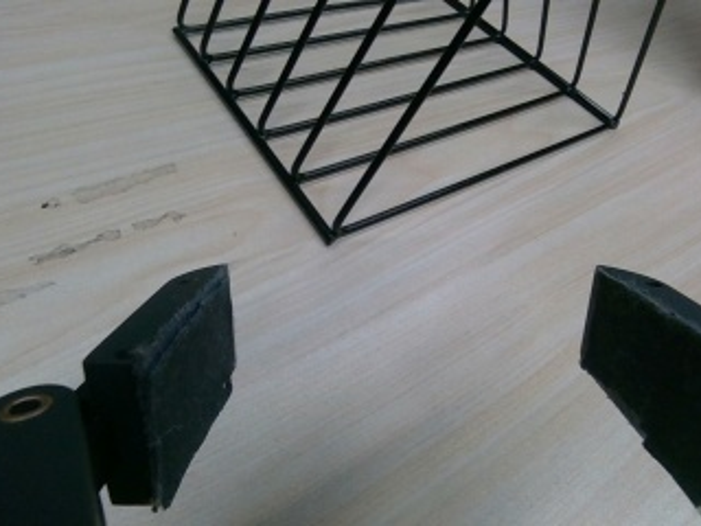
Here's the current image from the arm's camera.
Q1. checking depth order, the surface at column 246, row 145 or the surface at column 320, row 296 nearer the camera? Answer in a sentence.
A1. The surface at column 320, row 296 is the nearer one.

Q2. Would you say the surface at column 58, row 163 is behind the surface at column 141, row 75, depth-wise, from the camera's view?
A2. No

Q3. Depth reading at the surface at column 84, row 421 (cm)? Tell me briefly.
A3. Around 6.7cm.

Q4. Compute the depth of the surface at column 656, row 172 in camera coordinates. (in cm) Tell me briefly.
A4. Maybe 24.6cm.

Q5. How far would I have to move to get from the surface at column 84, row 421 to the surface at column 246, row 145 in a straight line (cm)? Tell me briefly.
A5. approx 16.4cm

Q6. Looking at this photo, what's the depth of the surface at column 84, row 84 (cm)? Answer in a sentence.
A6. The camera is 22.3cm from the surface at column 84, row 84.

